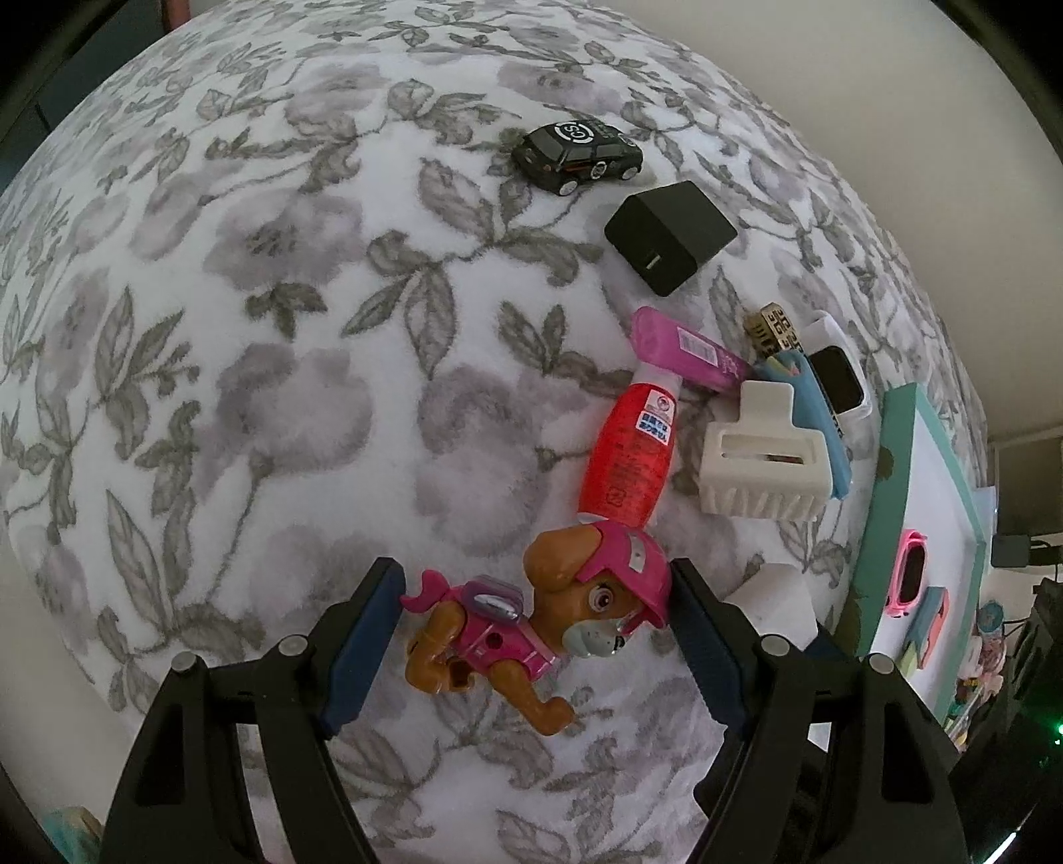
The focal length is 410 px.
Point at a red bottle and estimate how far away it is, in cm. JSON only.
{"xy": [629, 463], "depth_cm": 13.1}
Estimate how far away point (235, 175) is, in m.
0.12
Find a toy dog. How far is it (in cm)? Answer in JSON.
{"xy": [599, 580], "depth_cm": 10.0}
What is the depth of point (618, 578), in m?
0.10
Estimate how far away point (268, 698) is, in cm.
5.4
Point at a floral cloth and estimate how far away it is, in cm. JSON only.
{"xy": [300, 340], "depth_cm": 12.6}
